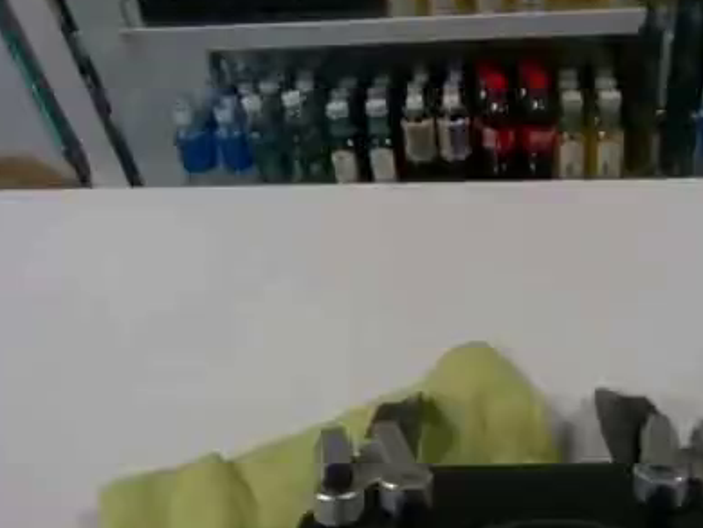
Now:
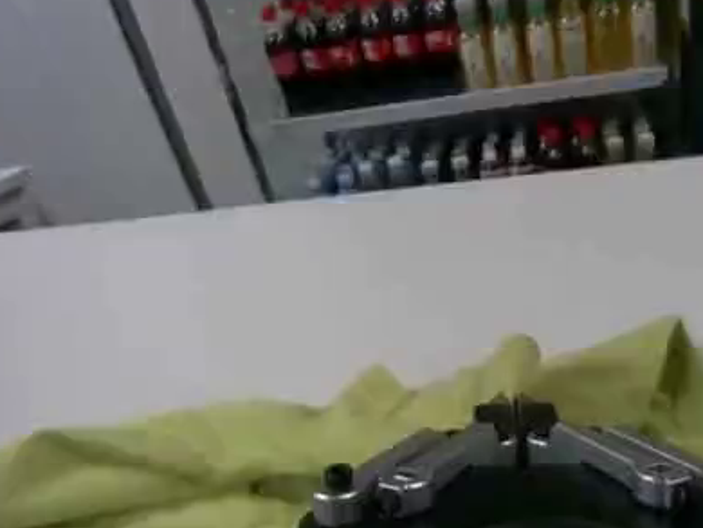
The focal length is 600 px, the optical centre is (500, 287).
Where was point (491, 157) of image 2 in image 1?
[416, 104]
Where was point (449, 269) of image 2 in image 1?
[275, 413]
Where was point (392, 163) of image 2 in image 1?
[289, 100]
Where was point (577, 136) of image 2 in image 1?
[526, 86]
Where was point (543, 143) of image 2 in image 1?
[483, 91]
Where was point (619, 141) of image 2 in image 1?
[576, 98]
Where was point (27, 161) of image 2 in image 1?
out of view
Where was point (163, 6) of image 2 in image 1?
out of view
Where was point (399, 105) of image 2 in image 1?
[295, 24]
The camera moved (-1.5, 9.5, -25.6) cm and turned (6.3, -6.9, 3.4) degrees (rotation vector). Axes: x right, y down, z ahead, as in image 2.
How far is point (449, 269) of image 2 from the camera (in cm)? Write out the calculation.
Same point in image 1: (275, 413)
Lens distortion: small
Corrected for the turn = (275, 413) rotated by (-6.3, 6.9, -3.4) degrees = (358, 489)
Parallax in y = 489 - 269 = 220 px
Pixels from centre = 489 - 287 = 202 px
Depth = (focal length * move down - pixels from centre * move ahead) / parallax = (600 * 9.5 - 202 * (-25.6)) / 220 = (5700 - (-5171.2)) / 220 = 10871.2 / 220 = 49.4 cm
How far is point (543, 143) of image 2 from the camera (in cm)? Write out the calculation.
Same point in image 1: (483, 91)
Lens distortion: small
Corrected for the turn = (483, 91) rotated by (-6.3, 6.9, -3.4) degrees = (545, 161)
Parallax in y = 161 - 143 = 18 px
Pixels from centre = 161 - 287 = -126 px
Depth = (focal length * move down - pixels from centre * move ahead) / parallax = (600 * 9.5 - (-126) * (-25.6)) / 18 = (5700 - 3225.6) / 18 = 2474.4 / 18 = 137.5 cm
